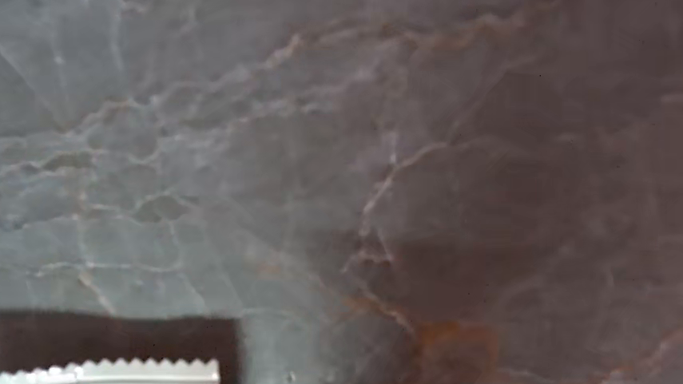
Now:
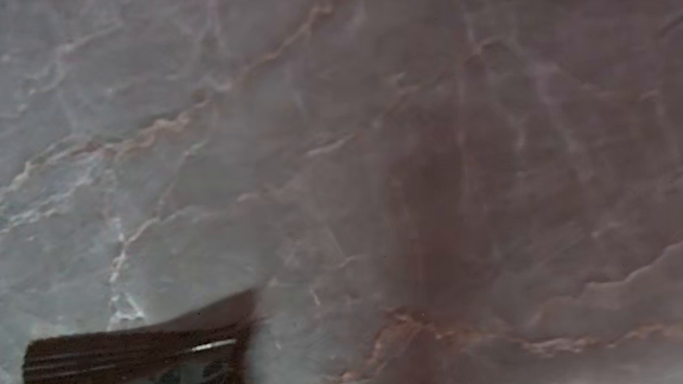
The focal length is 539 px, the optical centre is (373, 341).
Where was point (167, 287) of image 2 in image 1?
[432, 232]
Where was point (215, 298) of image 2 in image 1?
[487, 255]
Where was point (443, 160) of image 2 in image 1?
out of view
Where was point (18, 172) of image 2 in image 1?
[280, 46]
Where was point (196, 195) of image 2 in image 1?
[504, 123]
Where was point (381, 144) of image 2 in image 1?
out of view
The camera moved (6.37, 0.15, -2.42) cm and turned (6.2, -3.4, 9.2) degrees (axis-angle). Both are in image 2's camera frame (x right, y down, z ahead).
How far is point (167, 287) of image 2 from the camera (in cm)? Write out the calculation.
Same point in image 1: (432, 232)
Lens distortion: small, but non-square pixels can throw off triangulation
Depth ≈ 12.7 cm
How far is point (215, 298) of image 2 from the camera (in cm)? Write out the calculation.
Same point in image 1: (487, 255)
Lens distortion: small
Without the rotation = (487, 255) rotated by (-6.2, 3.4, -9.2) degrees = (508, 293)
Parallax in x = 508 - 215 = 293 px
Pixels from centre = 508 - 373 = 135 px
Depth = (focal length * move right - pixels from centre * move ahead) / parallax = (539 * 6.37 - 135 * (-2.42)) / 293 = (3433.43 - (-326.7)) / 293 = 3760.13 / 293 = 12.8 cm
